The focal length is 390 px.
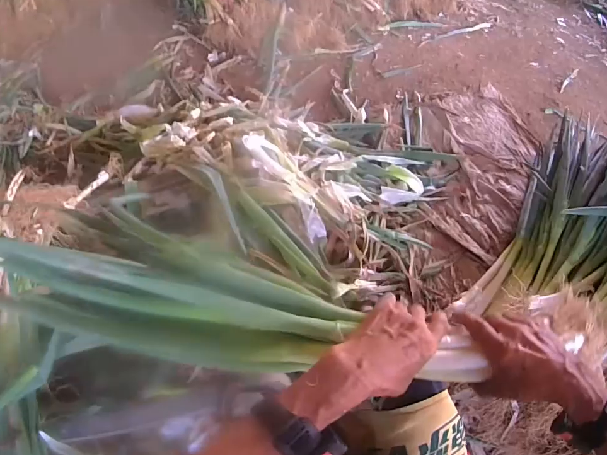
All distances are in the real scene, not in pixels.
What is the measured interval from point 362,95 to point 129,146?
2.776ft

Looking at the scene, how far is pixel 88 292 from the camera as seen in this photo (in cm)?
38.6

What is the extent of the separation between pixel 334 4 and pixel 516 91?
2.922ft

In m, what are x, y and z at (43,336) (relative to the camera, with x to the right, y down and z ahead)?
(-0.338, 0.158, 0.422)

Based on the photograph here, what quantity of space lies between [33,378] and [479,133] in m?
1.404

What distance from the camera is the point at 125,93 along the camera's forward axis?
4.259 feet

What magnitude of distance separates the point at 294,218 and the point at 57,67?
58.20 inches

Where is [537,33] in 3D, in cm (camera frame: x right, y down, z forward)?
(129.1, -93.4, 157.8)

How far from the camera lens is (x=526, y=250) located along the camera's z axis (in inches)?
34.36

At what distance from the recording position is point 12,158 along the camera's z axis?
110.6 cm

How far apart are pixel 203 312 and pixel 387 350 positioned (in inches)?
7.61

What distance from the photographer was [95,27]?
1628mm

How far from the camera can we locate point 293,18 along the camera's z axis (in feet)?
4.719

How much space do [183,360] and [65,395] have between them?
2.046 ft

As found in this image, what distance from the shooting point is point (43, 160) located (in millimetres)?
1114

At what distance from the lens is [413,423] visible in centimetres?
46.6

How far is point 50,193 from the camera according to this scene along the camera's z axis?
679 mm

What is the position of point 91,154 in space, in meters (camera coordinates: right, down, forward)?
(-0.714, -0.242, 1.159)
